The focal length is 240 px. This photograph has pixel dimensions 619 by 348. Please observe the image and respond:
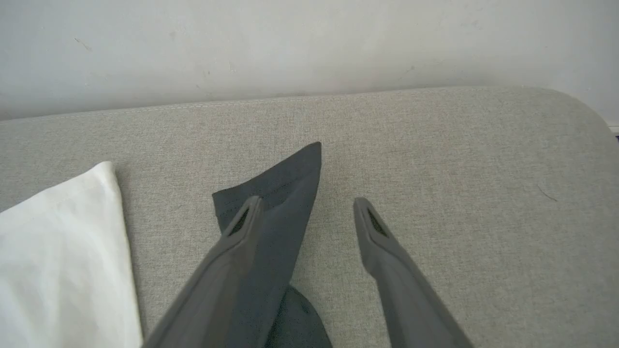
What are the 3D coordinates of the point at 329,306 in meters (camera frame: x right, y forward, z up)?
(0.016, 0.166, -0.093)

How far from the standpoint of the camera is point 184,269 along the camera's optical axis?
0.176 meters

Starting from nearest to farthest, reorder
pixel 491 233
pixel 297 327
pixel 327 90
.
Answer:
1. pixel 297 327
2. pixel 491 233
3. pixel 327 90

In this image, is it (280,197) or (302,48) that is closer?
(280,197)

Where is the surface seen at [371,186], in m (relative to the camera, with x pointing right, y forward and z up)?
(0.054, 0.199, -0.011)

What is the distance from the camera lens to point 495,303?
169mm

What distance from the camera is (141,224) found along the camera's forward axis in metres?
0.189

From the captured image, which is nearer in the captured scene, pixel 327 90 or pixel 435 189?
pixel 435 189

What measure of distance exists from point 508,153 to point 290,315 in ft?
0.762

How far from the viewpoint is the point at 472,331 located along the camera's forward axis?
16.2cm

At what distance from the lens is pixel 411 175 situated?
0.203 metres

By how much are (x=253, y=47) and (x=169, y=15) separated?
85mm

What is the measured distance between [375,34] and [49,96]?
455 millimetres

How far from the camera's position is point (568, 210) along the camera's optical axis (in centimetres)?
19.6

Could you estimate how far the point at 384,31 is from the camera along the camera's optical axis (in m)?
0.252

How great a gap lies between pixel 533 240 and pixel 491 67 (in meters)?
0.236

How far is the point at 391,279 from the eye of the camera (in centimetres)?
7.0

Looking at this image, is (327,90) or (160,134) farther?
(327,90)

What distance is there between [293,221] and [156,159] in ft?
0.453

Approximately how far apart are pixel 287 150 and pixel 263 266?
0.320 ft

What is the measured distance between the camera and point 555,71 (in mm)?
309

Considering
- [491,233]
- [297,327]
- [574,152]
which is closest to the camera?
[297,327]

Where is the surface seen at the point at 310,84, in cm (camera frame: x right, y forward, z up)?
(0.5, 33.0, 12.3)
